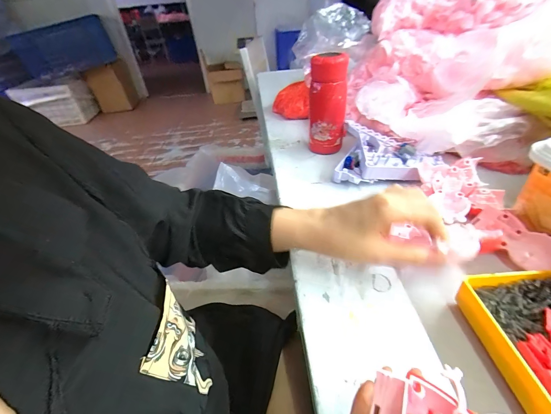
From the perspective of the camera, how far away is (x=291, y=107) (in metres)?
0.708

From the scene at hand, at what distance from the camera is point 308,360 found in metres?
0.247

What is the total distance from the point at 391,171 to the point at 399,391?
330 mm

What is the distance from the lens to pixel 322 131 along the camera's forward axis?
520 millimetres

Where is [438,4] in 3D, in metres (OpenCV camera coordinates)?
(0.318, -0.395, 0.515)

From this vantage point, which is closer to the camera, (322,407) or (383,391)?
(383,391)

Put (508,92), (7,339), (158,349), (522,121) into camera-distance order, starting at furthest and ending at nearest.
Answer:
(508,92), (522,121), (158,349), (7,339)

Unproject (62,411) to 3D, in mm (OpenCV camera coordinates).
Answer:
(-118, 113, 145)

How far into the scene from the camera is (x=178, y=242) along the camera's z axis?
0.344m

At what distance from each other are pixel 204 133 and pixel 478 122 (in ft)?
8.381

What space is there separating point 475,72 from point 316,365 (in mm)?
466

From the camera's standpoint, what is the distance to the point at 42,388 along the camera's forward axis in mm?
145

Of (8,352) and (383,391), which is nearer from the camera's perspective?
(8,352)

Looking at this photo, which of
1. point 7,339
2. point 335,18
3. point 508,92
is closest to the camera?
point 7,339

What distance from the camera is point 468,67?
0.403 meters

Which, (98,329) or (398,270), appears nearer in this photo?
(98,329)

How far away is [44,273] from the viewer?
0.472ft

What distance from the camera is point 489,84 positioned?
1.437ft

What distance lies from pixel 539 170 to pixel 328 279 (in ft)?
0.899

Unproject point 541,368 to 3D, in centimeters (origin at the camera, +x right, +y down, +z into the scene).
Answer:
(19.7, 12.0, 19.6)

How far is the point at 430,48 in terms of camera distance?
48.4 cm

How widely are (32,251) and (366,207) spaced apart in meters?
0.250

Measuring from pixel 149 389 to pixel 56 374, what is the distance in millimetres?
74
